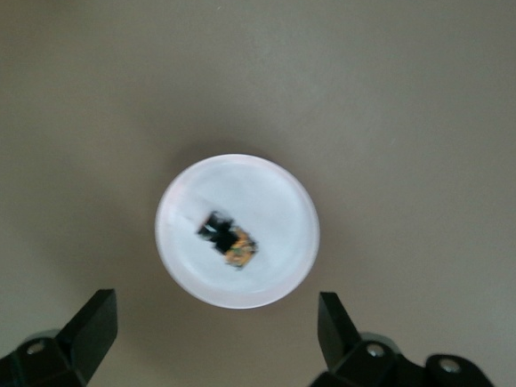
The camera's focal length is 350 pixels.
Ignoring left-right and up-down, how far ahead of the fingers along the gripper's axis is the plate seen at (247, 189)?
A. 9 in
B. 18 in
A.
Which way, up or down in its own camera frame, should the end effector shift to point directly at the plate?
A. up
B. down
A.
For the next grasp on the plate, shift left or shift right?
A. right
B. left
A.
